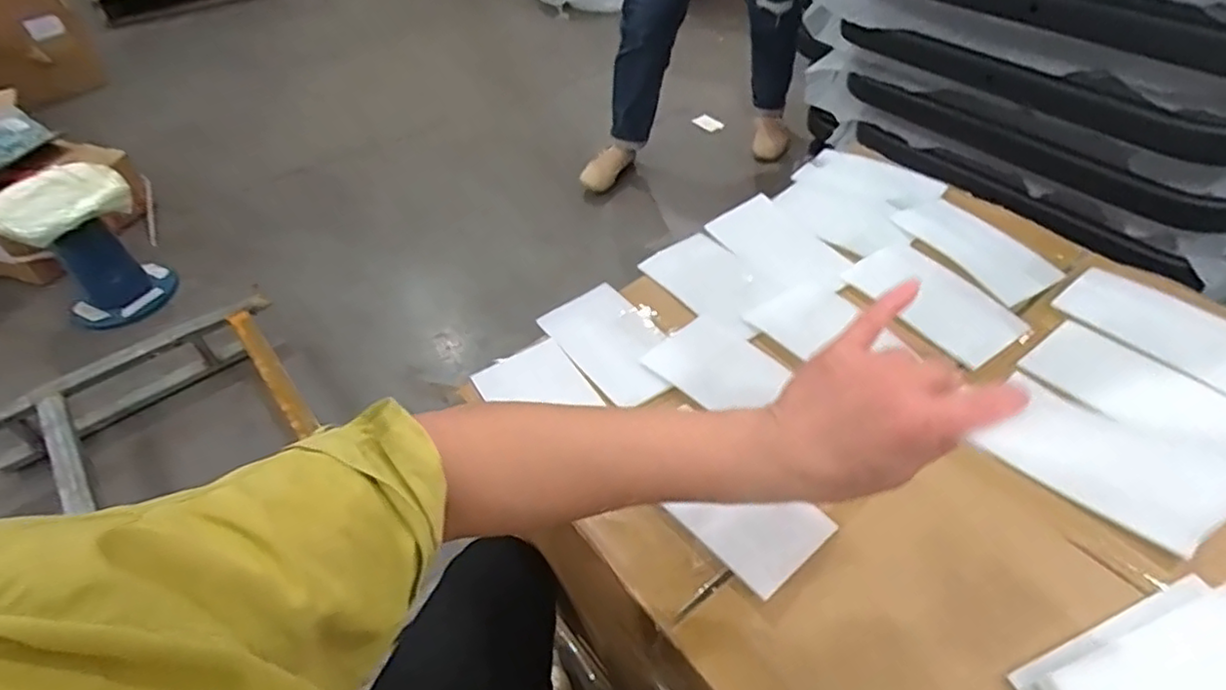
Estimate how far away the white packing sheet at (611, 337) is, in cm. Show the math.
Endpoints: (571, 300), (661, 393)
Physical size ≈ 11.2 cm
Size in pixels = √((661 − 571)² + (393 − 300)²) = 129 px
Focal length ≈ 660 px
Distance = focal length × physical size ÷ size in pixels = 660 × 11.2 ÷ 129 = 57.3 cm
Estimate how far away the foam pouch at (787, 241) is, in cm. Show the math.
Endpoints: (731, 209), (835, 290)
Physical size ≈ 12.9 cm
Size in pixels = √((835 − 731)² + (290 − 209)²) = 132 px
Distance = focal length × physical size ÷ size in pixels = 660 × 12.9 ÷ 132 = 64.5 cm
